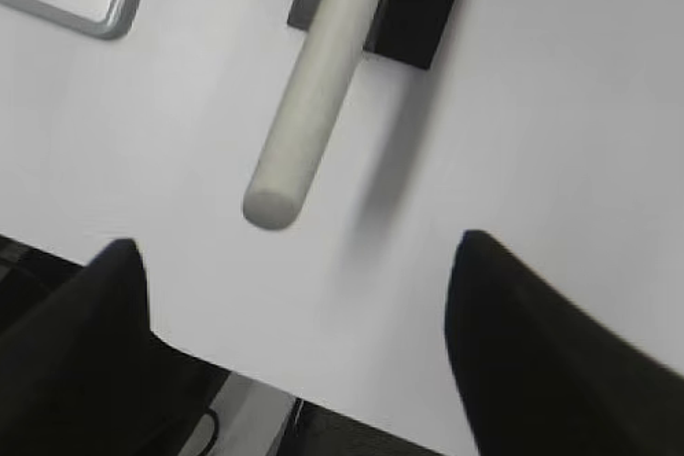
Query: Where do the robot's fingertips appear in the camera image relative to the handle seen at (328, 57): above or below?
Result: The robot's fingertips appear below the handle seen at (328, 57) in the camera image.
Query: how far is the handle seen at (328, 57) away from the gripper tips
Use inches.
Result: 4.1 inches, roughly.
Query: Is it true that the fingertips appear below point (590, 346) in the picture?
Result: No.
